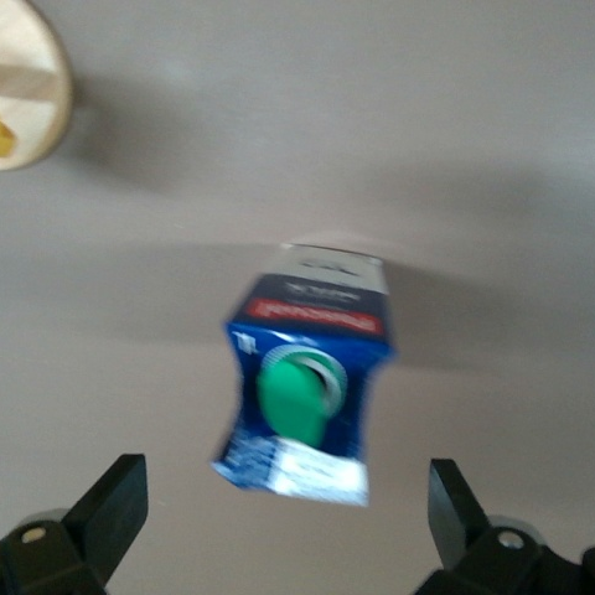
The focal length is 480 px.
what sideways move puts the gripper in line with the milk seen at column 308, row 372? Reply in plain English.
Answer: Looks like 6 mm to the right.
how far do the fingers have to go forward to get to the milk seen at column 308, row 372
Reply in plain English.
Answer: Close to 28 mm.
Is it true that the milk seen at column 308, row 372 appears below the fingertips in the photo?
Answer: No.
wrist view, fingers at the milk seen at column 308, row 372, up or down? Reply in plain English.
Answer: Move up in the image.
